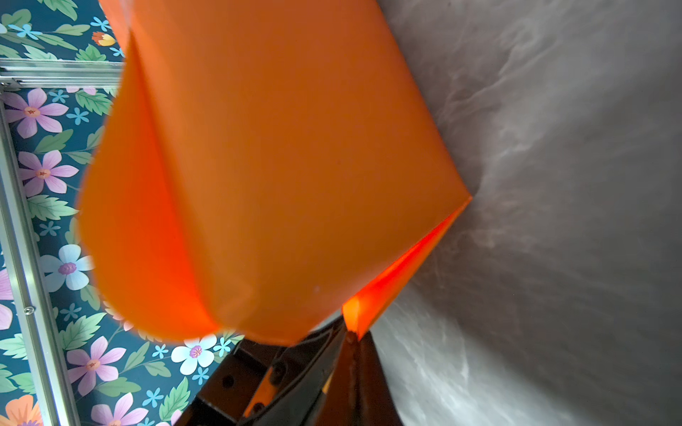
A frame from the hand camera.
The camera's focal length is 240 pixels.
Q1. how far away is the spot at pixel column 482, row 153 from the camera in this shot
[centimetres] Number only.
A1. 7.4

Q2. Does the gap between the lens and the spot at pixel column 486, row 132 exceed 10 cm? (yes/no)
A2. No

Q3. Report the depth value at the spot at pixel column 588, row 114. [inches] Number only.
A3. 2.1

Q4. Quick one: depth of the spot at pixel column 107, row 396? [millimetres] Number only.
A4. 504

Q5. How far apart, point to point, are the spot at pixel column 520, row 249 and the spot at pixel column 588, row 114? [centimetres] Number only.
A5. 3.6

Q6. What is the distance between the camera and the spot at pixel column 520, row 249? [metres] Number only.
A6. 0.071

